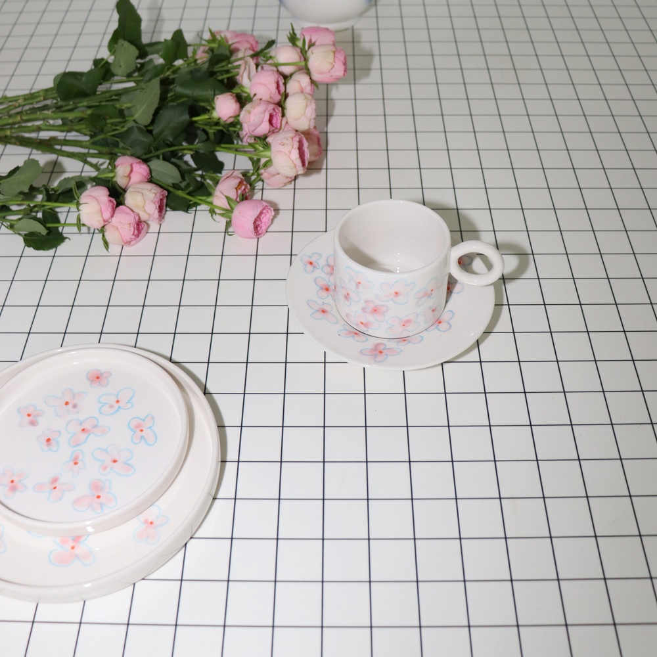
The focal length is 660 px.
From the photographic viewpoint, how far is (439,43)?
45.4 inches

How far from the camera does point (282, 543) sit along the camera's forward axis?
604 millimetres

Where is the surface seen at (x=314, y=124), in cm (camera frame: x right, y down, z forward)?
(-2, -26, 85)

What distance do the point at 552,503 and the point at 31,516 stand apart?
1.54 feet

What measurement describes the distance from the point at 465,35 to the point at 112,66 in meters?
0.62

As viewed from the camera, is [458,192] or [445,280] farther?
[458,192]

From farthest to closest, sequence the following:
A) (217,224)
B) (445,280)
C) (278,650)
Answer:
(217,224) > (445,280) > (278,650)

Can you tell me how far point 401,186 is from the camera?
0.91 m

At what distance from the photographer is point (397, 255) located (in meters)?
0.73

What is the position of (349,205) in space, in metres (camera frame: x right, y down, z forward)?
(0.03, -0.16, 0.89)

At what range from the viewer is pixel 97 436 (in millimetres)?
625

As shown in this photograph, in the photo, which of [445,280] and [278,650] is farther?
[445,280]

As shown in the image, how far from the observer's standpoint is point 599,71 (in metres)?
1.11

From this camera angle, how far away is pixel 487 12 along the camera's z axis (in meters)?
1.23

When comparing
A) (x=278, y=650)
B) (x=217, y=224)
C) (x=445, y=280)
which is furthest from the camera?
(x=217, y=224)

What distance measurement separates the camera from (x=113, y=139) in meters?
0.88

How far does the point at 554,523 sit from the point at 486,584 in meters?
0.09

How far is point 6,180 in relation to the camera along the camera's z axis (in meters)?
0.81

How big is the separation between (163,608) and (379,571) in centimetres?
19

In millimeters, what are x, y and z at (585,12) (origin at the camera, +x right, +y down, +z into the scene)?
(481, -592, 1240)

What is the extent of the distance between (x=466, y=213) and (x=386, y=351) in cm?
31

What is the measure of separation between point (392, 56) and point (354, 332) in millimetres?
651

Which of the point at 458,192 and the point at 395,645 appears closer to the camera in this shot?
the point at 395,645
